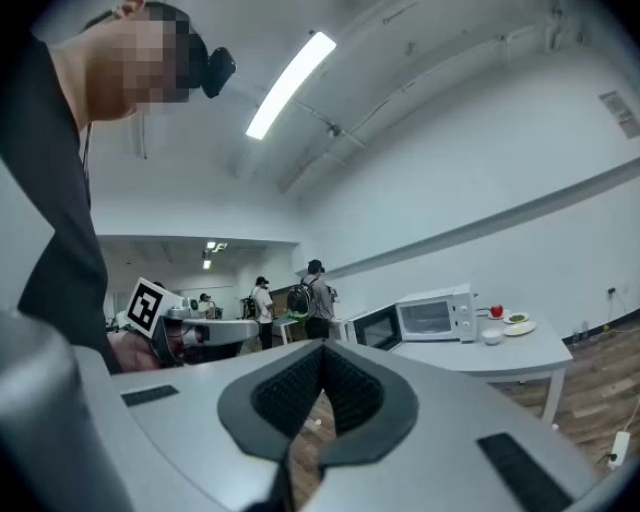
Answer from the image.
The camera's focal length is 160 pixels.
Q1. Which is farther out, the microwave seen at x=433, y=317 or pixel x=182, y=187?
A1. pixel x=182, y=187

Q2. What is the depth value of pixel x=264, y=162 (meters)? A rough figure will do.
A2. 2.49 m

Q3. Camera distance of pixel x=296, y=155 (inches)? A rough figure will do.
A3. 98 in

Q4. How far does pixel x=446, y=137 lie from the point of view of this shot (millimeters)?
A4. 1346 mm

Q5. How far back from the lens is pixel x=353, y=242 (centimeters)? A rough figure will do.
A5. 240 cm

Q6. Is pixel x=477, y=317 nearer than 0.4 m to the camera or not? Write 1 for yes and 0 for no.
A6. 0

